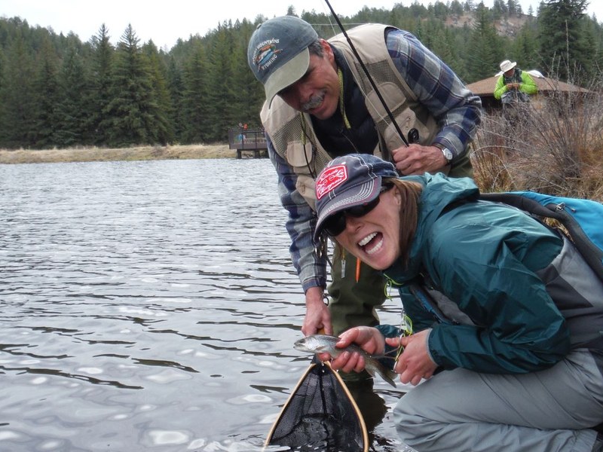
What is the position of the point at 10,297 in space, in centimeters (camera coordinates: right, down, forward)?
(-305, 75, 822)

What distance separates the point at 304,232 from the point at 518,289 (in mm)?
1955

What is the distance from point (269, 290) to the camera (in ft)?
25.9

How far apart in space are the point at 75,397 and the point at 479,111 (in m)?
3.09

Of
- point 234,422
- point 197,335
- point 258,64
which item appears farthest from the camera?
point 197,335

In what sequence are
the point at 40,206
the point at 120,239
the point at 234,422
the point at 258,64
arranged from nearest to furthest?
the point at 258,64 < the point at 234,422 < the point at 120,239 < the point at 40,206

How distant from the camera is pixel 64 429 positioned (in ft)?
14.6

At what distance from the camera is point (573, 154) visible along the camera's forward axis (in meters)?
9.00

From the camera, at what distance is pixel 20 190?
25.1 meters

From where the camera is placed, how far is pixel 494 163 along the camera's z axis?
9817mm

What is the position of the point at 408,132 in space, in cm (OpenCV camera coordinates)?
(59, -51, 410)

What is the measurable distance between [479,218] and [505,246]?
0.58ft

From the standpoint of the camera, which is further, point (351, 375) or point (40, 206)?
point (40, 206)

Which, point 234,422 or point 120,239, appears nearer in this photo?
point 234,422

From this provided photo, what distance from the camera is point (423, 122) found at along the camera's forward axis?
4.22 meters

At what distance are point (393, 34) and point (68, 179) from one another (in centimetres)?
2823

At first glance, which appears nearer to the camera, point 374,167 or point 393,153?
point 374,167

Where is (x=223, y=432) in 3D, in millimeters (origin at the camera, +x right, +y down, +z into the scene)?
(-434, 1161, 4279)

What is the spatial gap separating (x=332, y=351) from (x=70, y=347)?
3.42 meters

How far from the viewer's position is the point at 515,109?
978 centimetres

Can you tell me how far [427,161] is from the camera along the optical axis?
3.86 meters

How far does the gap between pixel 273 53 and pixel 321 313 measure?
4.55 ft

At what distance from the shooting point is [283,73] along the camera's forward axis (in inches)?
140
